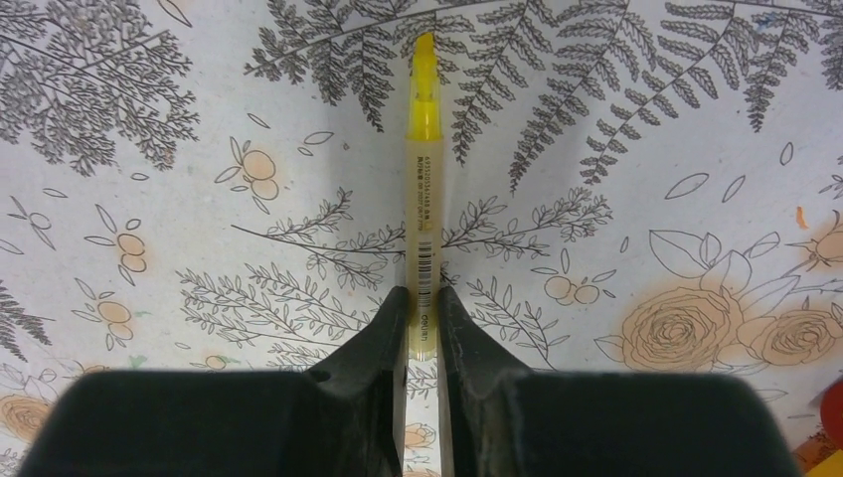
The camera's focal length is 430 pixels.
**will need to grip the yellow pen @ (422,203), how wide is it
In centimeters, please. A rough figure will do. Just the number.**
1

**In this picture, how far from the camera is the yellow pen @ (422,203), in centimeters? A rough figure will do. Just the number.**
13

